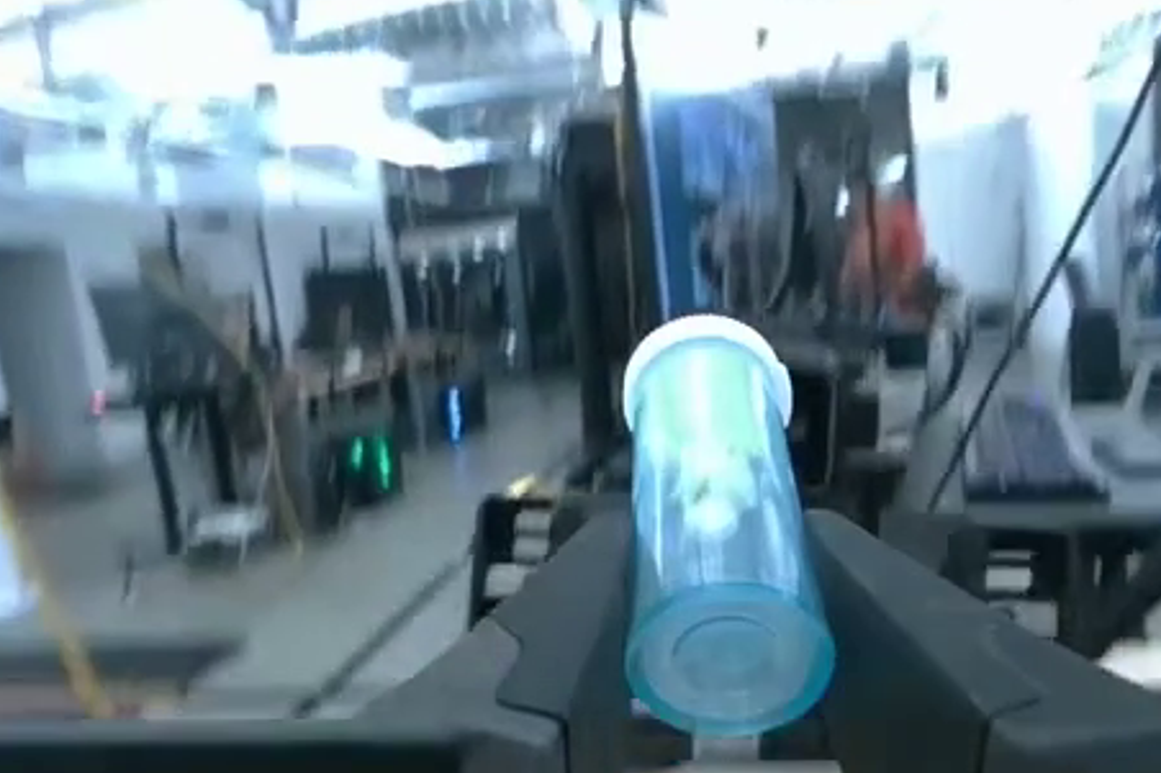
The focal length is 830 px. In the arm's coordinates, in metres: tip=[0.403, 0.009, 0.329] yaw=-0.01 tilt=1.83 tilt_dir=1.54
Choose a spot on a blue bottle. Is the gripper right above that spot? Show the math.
Blue bottle: at (715, 555)
Going straight down, the gripper lands at: (722, 553)
Offset right in the picture ≈ -0.002 m
Offset up in the picture ≈ -0.023 m
Picture right, in the arm's axes = (cos(yaw), sin(yaw)) = (cos(-0.01), sin(-0.01)) = (1.000, -0.010)
Picture up, in the arm's axes = (-sin(yaw), cos(yaw)) = (0.010, 1.000)
Move = offset right × picture right + offset up × picture up = -0.002 × (1.000, -0.010) + (-0.023) × (0.010, 1.000) = (-0.002, -0.023) m
Goal = tip + move = (0.403, 0.009) + (-0.002, -0.023) = (0.401, -0.014) m
Distance to move = √((-0.002)² + (-0.023)²) = 0.023 m
Lined up (within 0.02 m)? 0.023 ≥ 0.02, so no
